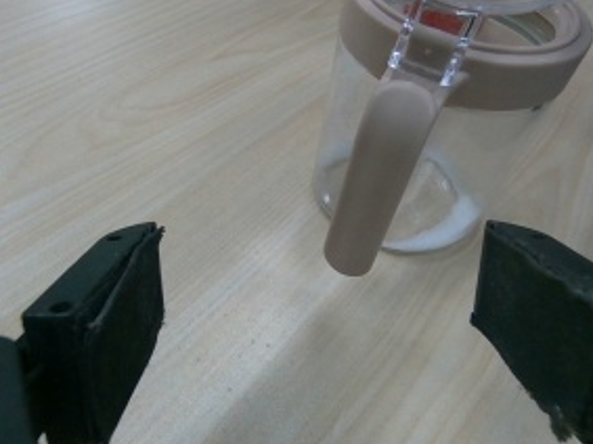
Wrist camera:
How far off is the jar at [457, 99] from whoever took this picture? Tell me briefly.
Somewhere near 13.3 cm.
How far back from the lens is point [355, 311]? Tell me briefly.
About 17.6 cm from the camera.
What depth would a depth sensor at the camera report for point [348, 231]? Tell me briefly.
Somewhere near 14.5 cm.
camera to point [174, 135] distance pls
Answer in a sentence.
That's 22.8 cm.
I want to know how far point [38, 84] is from the jar at [457, 99]. Tell me briefly.
Around 21.9 cm, point to point.
